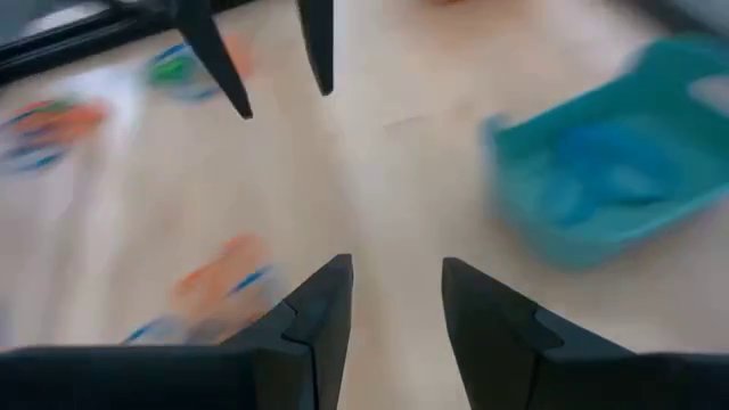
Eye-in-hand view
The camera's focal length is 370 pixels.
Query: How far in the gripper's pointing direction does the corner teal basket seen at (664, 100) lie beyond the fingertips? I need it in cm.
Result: 16.9 cm
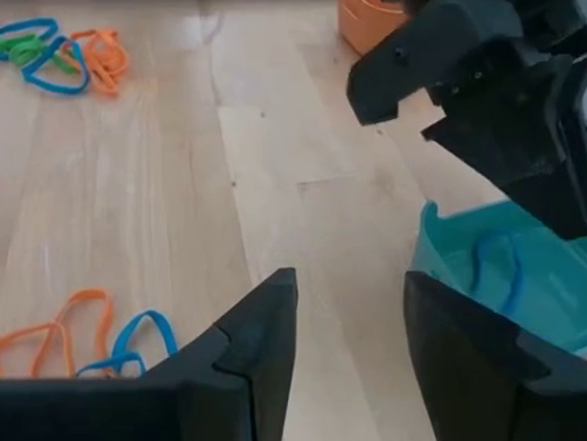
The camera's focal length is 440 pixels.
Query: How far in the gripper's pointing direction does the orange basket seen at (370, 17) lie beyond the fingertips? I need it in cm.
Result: 35.6 cm
